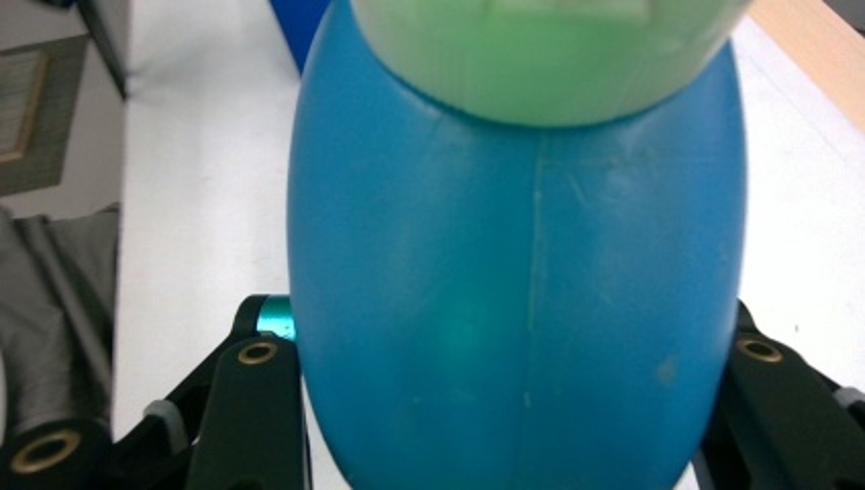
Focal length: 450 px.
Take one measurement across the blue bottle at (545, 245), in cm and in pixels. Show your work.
Physical size ≈ 6.3 cm
Endpoints: (290, 245), (741, 245)
Size in the image = 741 − 290 = 451 px
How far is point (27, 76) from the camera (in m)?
1.423
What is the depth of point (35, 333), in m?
0.289
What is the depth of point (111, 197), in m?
1.189
